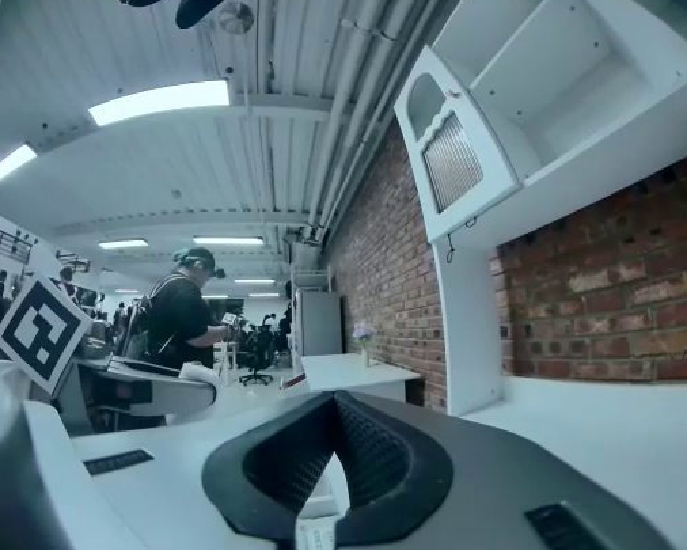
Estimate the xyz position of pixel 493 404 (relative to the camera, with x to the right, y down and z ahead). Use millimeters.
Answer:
(463, 387, 475)

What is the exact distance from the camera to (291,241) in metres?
3.452

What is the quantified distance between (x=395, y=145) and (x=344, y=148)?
1.545 ft

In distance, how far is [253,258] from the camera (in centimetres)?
400.7

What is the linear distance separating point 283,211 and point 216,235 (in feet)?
4.193

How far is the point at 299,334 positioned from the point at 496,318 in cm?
210.3

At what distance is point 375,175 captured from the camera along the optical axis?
167.7 centimetres

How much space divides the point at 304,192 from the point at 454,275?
98.36 inches

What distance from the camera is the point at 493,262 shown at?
0.661 metres

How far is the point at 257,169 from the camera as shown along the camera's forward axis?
211.7 cm

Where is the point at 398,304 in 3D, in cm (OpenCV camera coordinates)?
(36.1, 19.4, 130.8)

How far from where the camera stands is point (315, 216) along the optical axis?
8.632ft

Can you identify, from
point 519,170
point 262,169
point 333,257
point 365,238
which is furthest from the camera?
point 333,257

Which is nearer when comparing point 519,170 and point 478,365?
point 519,170

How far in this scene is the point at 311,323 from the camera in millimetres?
2354

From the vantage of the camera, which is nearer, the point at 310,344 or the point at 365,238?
the point at 365,238

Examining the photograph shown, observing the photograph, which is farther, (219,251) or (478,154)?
(219,251)

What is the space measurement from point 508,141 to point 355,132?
4.510ft

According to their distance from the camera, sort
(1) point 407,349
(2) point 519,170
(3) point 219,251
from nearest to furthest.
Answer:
(2) point 519,170
(1) point 407,349
(3) point 219,251

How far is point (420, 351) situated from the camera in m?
1.064

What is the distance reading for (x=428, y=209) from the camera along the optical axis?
57.5 centimetres

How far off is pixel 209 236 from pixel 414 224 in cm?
304.0

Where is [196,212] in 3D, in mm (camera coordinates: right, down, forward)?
(-2263, -999, 2728)
